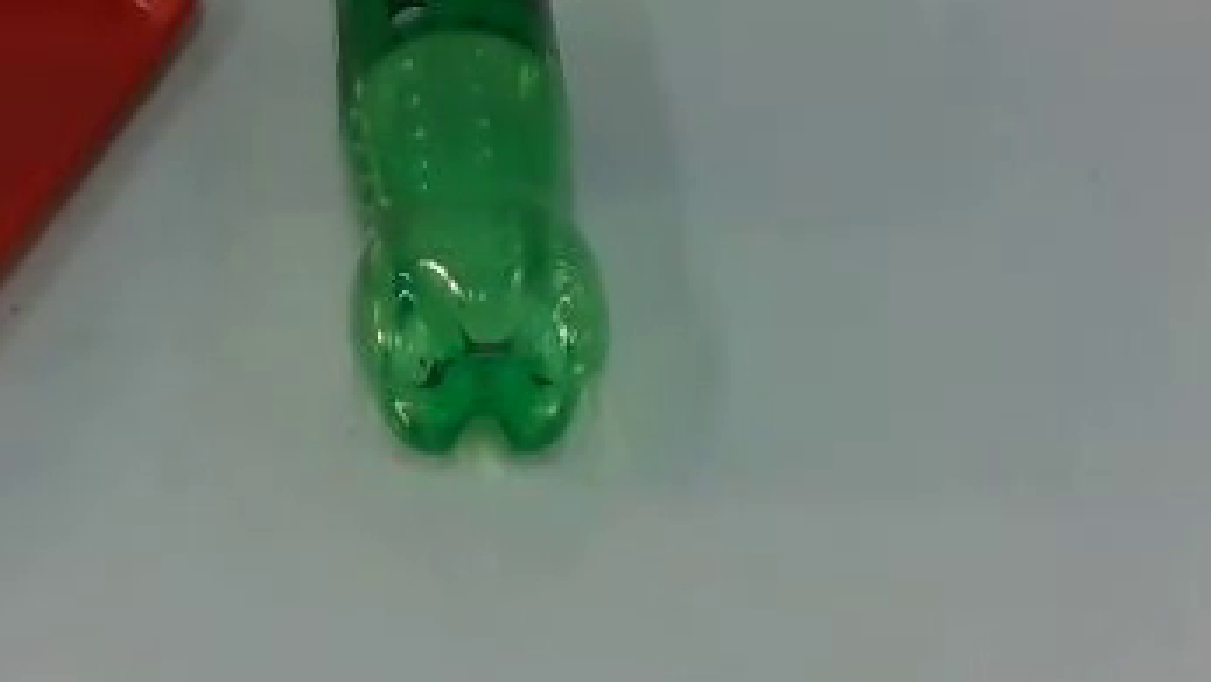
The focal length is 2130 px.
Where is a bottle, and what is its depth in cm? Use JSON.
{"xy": [477, 285], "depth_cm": 47.9}
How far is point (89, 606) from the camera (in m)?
0.489
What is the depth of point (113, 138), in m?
0.598
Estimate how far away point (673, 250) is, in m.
0.558
